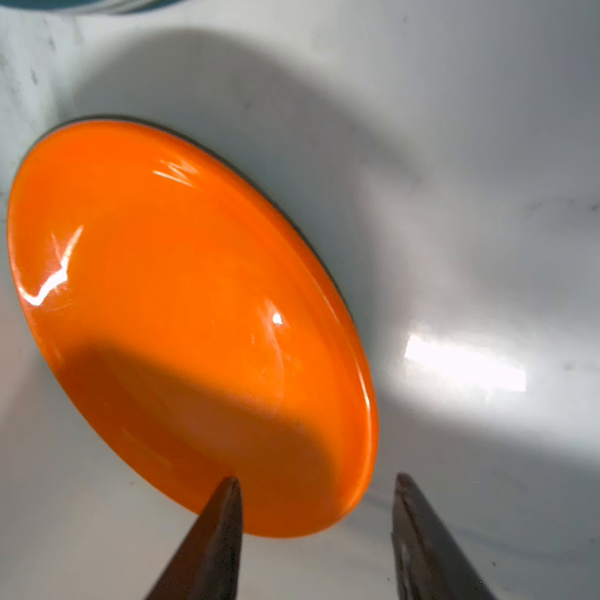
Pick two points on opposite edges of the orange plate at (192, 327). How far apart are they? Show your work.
Real size ≈ 14.2 cm
Edge pixels: (42, 140), (344, 515)
Apparent size = sqrt((344 - 42)^2 + (515 - 140)^2) = 481 px
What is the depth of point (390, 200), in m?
0.099
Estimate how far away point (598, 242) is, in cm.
8.5
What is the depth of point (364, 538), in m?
0.168
